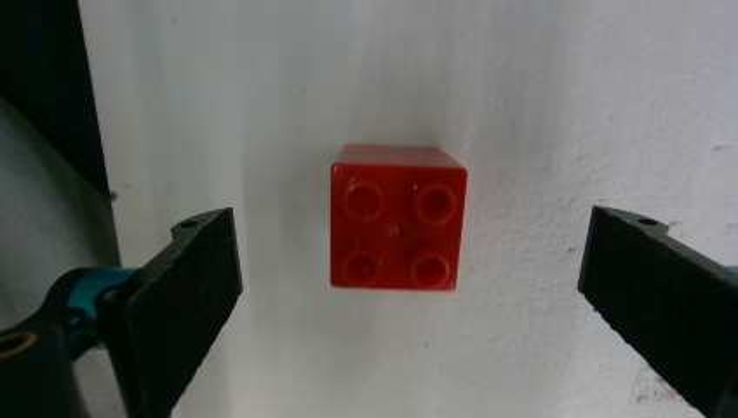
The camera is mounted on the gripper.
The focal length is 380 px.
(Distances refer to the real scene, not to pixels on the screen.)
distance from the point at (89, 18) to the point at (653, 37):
7.0 inches.
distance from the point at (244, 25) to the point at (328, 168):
2.0 inches.
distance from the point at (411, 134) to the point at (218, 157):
2.6 inches.
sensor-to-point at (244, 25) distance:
4.6 inches.
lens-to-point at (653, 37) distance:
4.7 inches.
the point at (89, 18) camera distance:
4.7 inches.
